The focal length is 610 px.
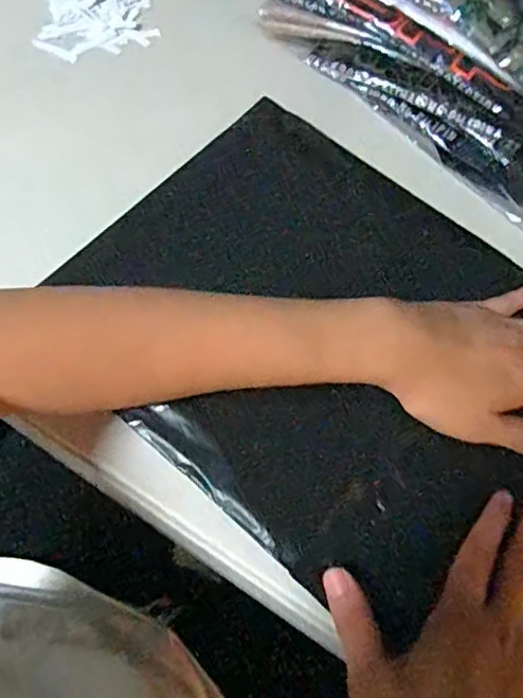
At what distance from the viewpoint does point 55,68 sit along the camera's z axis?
538 mm

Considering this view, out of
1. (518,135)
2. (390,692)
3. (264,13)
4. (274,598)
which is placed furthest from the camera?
(264,13)

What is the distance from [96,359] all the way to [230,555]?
0.140 meters

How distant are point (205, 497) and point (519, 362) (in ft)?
0.688

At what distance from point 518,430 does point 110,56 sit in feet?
1.507

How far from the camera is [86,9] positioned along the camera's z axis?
54.7 centimetres

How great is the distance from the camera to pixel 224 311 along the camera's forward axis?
346 millimetres

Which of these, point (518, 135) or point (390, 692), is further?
point (518, 135)

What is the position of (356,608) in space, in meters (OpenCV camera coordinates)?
(0.053, 0.143, 0.340)

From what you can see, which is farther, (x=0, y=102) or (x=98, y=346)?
(x=0, y=102)

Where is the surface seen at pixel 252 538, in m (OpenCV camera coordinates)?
(-0.005, 0.111, 0.363)

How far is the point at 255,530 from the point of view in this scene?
1.196 ft

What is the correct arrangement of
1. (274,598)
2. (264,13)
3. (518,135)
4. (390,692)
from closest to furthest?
(390,692) < (274,598) < (518,135) < (264,13)

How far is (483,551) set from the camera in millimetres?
354

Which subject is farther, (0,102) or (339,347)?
(0,102)

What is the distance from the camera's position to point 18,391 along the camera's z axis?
318 millimetres

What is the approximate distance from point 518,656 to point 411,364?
163 millimetres

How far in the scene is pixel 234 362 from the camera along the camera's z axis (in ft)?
1.147

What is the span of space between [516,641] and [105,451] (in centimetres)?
25.5

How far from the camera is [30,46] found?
20.99 inches

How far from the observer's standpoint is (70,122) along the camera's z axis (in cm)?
57.0

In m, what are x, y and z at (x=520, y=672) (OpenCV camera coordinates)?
(0.133, 0.165, 0.313)

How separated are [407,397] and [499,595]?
120 millimetres
